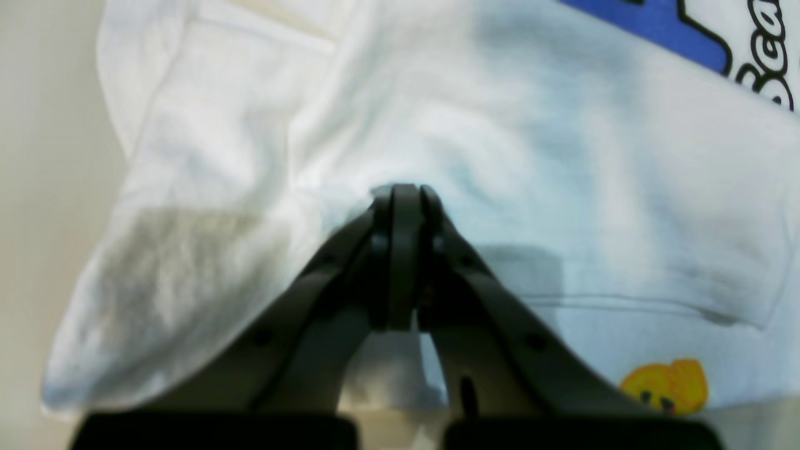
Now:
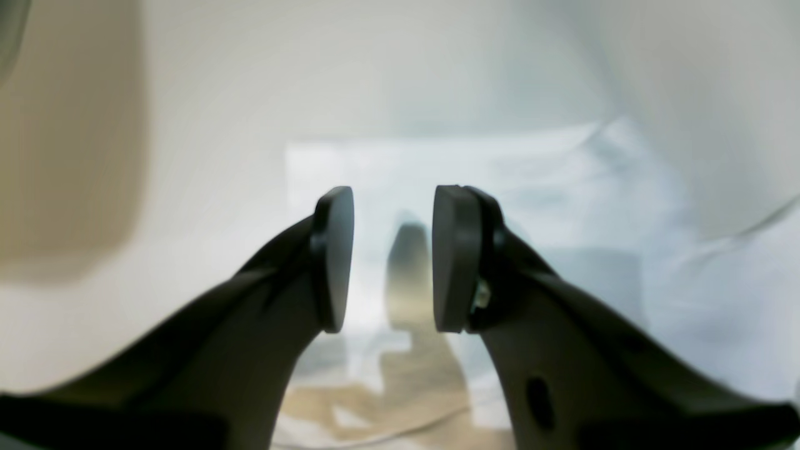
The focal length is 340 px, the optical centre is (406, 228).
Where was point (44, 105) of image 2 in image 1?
out of view
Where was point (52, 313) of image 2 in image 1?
out of view
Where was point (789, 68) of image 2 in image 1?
out of view
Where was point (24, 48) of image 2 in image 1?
out of view
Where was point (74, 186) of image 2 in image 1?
out of view
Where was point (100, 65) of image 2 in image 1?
out of view
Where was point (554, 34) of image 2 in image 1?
out of view
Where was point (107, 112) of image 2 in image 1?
out of view
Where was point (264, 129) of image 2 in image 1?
out of view
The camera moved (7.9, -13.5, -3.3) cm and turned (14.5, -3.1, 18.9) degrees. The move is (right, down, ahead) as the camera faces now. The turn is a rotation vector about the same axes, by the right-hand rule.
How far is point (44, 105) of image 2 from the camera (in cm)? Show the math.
Same point in image 1: out of view, so can't triangulate
Depth: about 19.1 cm
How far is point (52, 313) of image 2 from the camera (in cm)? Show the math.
Same point in image 1: out of view, so can't triangulate
Depth: about 16.8 cm
